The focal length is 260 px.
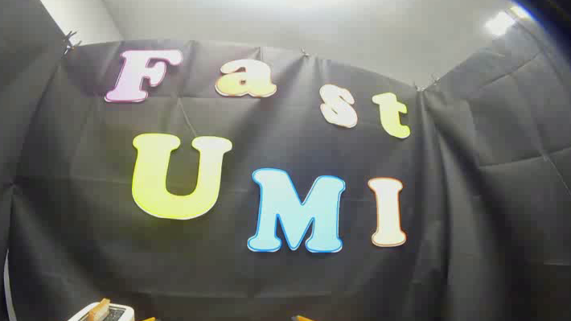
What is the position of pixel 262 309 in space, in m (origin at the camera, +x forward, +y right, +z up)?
(0.659, -0.050, -0.497)

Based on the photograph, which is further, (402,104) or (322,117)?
(402,104)

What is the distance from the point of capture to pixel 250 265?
2.298 feet

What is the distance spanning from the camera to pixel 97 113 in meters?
0.735

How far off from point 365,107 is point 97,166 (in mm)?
1059

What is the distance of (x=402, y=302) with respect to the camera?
2.714ft

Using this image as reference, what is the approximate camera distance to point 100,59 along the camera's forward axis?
0.829 meters

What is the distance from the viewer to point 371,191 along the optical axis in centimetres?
94.1

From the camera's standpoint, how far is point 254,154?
33.13 inches

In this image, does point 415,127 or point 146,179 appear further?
point 415,127

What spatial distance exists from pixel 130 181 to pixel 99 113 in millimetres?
328

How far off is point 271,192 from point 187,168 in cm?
26.8

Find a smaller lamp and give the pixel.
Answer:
(519, 13)

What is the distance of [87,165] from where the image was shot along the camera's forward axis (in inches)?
25.77

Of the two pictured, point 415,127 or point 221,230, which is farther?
point 415,127

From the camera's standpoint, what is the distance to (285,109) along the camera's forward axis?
957mm

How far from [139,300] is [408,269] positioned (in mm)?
978

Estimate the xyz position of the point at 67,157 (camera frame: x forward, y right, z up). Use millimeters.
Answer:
(641, -686, 58)
